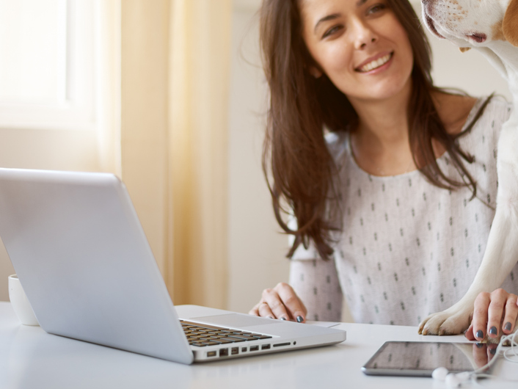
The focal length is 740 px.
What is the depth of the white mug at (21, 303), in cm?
106.2
